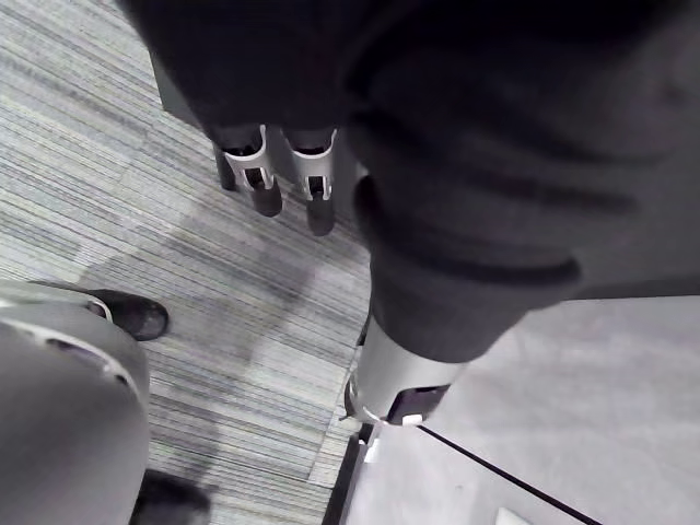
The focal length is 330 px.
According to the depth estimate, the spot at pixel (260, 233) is 594 mm from the camera.
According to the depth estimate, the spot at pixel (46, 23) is 479 mm from the camera.
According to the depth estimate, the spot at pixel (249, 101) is 61 mm from the camera.
